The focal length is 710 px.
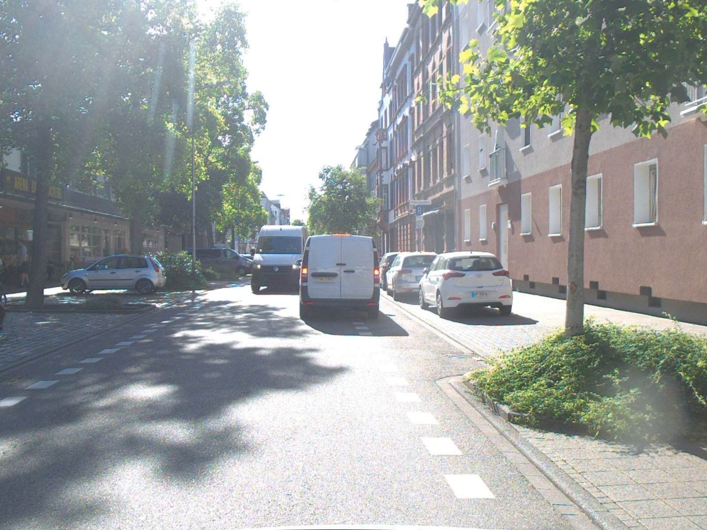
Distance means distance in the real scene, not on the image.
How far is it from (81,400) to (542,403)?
482 centimetres

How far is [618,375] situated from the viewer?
6.63m

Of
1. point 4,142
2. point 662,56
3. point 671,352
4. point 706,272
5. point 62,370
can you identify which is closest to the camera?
point 662,56

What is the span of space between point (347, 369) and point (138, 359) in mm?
3306

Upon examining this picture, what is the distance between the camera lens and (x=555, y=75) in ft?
21.3

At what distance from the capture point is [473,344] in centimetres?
1239

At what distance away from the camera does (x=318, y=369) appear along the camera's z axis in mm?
9509

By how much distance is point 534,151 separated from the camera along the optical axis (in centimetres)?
2333

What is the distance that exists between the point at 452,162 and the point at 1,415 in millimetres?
31950

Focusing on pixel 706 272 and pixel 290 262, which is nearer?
pixel 706 272

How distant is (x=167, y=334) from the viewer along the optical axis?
13959mm

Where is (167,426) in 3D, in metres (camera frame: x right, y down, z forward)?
(-1.70, 1.40, 6.46)

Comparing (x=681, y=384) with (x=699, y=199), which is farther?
(x=699, y=199)

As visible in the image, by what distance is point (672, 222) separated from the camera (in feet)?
48.1

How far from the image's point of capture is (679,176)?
14363 millimetres

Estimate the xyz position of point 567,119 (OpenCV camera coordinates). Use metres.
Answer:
(2.51, -1.63, 8.45)

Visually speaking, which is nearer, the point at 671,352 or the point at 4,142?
the point at 671,352

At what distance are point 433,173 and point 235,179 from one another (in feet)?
61.7

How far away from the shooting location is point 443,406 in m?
7.35

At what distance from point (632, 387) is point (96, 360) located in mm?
7622

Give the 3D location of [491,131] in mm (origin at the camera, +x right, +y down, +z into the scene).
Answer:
(1409, -1299, 7325)

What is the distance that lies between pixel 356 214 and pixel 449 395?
4649 cm

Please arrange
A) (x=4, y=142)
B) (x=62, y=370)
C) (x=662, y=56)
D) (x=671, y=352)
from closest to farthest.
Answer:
(x=662, y=56)
(x=671, y=352)
(x=62, y=370)
(x=4, y=142)
